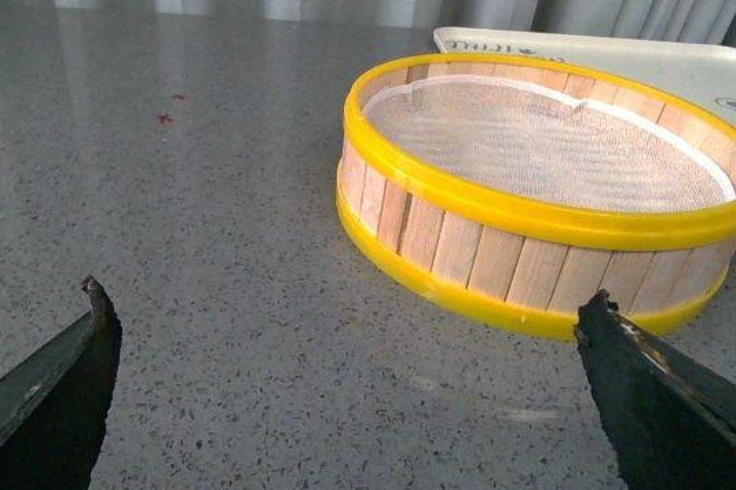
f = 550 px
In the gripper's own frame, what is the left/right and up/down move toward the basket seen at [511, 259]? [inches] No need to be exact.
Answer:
It's 3 inches right and 3 inches down.
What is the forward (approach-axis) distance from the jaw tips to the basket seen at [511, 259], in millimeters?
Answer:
I'd say 115 millimeters.
